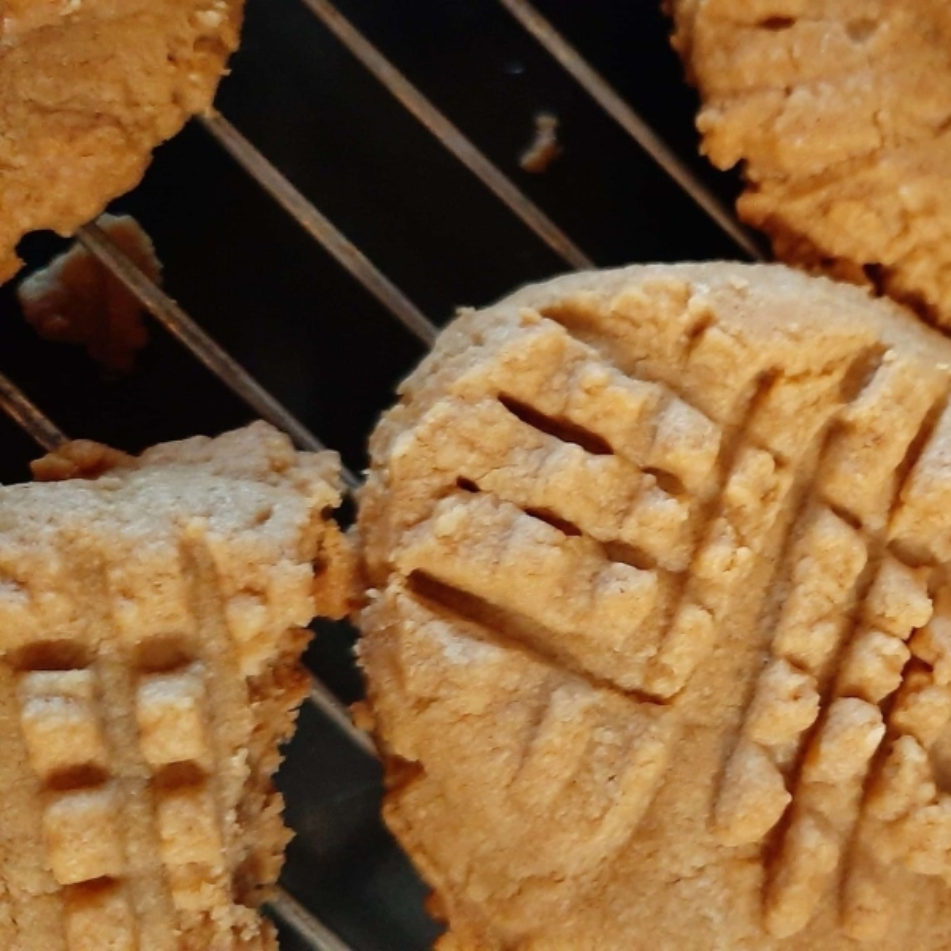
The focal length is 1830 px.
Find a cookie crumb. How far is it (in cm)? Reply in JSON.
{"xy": [94, 298], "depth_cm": 16.8}
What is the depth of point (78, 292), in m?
0.168
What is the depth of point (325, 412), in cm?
17.2
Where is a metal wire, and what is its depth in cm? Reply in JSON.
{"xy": [197, 338], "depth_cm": 16.8}
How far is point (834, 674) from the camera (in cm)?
14.2
